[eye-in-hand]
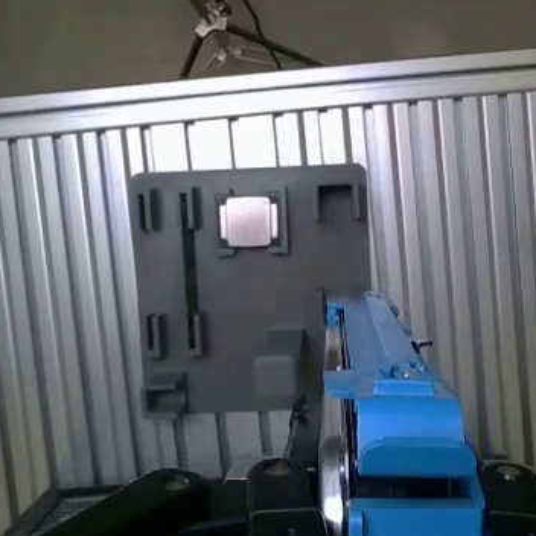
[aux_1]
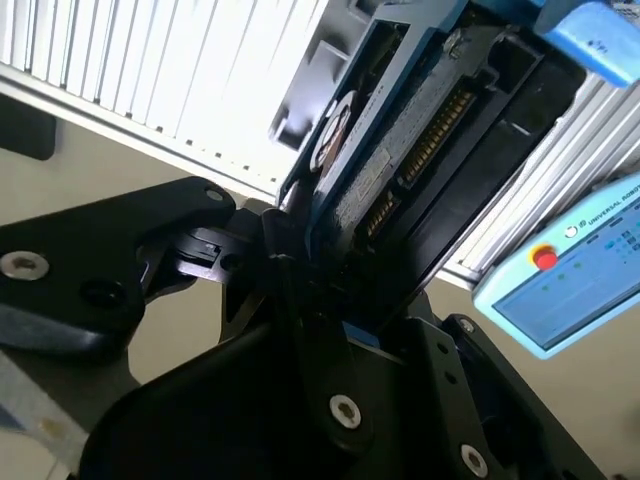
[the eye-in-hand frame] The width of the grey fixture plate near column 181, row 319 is 8 inches.
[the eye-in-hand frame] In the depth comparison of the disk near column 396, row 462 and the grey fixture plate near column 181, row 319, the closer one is the disk.
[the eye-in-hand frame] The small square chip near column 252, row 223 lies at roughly 20 inches from the camera.
